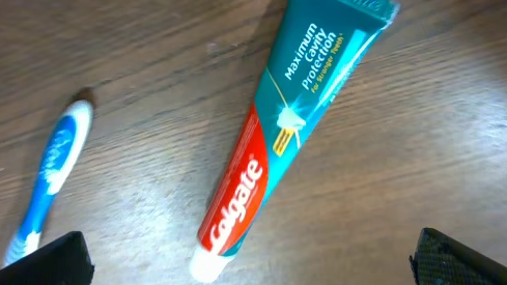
If the image were mirrored left-to-right, which side would the toothpaste tube at (338, 16) be on relative to the blue-white toothbrush at (63, 145), left or right?
a: right b: left
b: left
If the blue-white toothbrush at (63, 145) were slid straight toward the toothpaste tube at (338, 16), would it move left or right across the image?
a: right b: left
a: right
